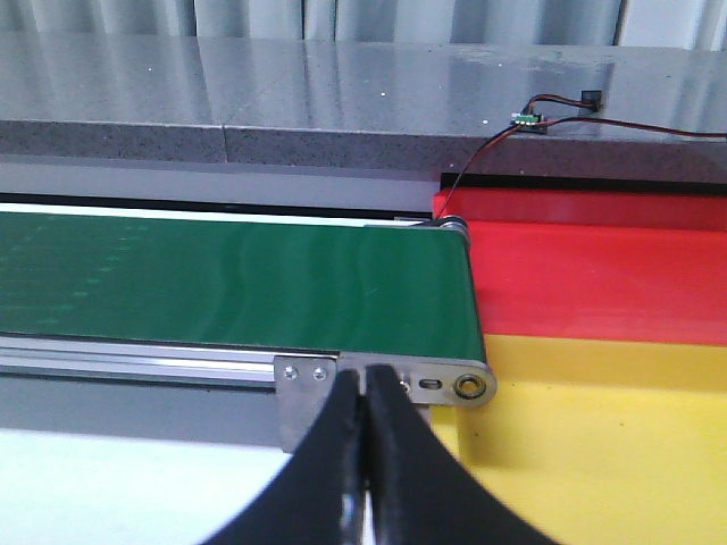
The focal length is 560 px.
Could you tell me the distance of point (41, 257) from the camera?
378 millimetres

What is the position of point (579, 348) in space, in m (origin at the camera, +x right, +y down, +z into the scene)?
(0.141, 0.057, 0.362)

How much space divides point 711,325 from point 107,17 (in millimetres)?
1150

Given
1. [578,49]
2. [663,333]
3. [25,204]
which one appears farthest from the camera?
[578,49]

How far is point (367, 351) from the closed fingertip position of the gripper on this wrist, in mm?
176

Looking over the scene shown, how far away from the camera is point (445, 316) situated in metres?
0.318

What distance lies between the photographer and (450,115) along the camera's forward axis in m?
0.599

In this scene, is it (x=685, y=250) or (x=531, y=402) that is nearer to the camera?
(x=531, y=402)

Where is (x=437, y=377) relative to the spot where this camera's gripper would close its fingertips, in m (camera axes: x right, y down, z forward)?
(0.037, 0.028, 0.168)

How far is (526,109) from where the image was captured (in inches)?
21.97

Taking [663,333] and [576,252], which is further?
[576,252]

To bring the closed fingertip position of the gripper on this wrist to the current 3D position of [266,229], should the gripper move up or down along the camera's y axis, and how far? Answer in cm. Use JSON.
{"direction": "up", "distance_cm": 5.4}

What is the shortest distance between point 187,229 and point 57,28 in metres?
0.968

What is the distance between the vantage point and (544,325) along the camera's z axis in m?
0.424

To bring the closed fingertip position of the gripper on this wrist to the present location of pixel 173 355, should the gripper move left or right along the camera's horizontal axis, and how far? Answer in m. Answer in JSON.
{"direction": "left", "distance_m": 0.102}

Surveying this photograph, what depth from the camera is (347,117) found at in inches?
23.35

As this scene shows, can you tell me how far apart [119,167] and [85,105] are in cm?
8.4

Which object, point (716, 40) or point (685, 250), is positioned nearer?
point (685, 250)

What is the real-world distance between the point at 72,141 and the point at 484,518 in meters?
0.630

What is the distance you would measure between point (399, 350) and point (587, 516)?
0.124 m

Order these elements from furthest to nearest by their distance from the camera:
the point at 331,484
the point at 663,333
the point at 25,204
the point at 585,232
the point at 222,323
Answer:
the point at 25,204
the point at 585,232
the point at 663,333
the point at 222,323
the point at 331,484

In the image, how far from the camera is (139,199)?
0.632 m

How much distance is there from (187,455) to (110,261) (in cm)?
14.0

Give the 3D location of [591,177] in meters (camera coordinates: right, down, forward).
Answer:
(0.224, -0.079, 0.544)

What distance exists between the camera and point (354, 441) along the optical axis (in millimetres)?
84

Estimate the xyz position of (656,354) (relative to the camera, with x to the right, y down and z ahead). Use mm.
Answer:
(188, 60, 358)

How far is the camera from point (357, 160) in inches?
22.09
